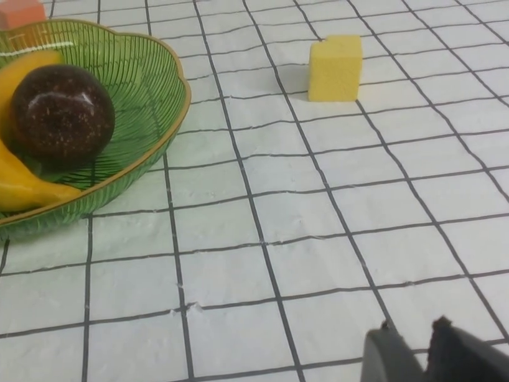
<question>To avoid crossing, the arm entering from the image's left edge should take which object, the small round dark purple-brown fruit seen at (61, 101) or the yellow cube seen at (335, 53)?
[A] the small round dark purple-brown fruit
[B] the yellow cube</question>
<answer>[A]</answer>
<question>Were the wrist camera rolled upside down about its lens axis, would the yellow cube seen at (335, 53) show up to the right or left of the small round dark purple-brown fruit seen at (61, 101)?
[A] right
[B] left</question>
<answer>[B]</answer>
